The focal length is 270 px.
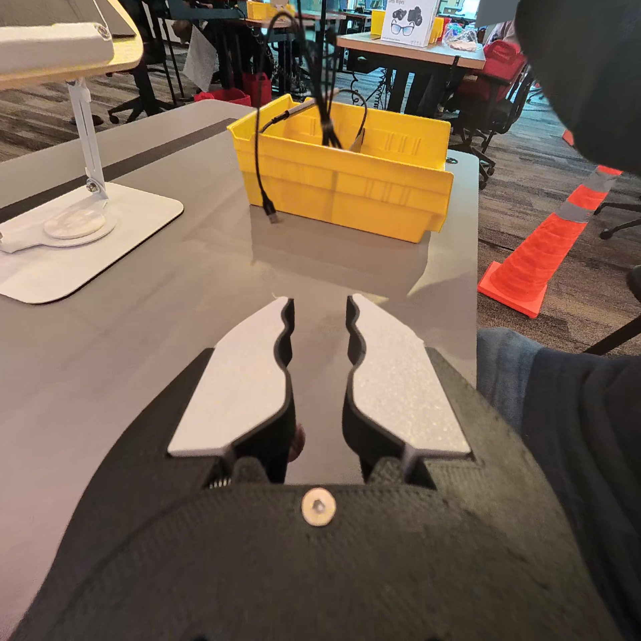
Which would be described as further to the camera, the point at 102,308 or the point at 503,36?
the point at 503,36

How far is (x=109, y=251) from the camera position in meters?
0.32

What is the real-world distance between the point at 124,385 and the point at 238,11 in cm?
317.1

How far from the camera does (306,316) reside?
0.28 metres

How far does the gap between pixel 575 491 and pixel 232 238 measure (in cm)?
41.8

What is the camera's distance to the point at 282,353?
0.10m

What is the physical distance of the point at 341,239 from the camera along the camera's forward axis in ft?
1.25

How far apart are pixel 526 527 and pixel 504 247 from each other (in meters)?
2.07

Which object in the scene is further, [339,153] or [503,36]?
[503,36]

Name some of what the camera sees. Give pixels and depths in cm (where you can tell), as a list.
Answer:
- orange cone (541, 249): 117.6 cm
- bin (347, 187): 34.9 cm
- cables (324, 104)
- grey table (173, 347): 24.8 cm
- white stand (83, 239): 32.0 cm

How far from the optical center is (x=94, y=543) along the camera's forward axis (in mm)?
48

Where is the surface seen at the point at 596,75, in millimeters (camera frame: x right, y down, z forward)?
(222, -196, 216)

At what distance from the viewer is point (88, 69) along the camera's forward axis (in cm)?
26.4

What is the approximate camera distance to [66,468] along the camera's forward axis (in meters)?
0.18

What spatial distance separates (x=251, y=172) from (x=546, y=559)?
0.43 metres

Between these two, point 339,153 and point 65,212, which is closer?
point 339,153

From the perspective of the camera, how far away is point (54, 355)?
0.23 metres

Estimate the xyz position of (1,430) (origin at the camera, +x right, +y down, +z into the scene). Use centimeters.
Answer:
(-23.0, 7.9, 19.3)
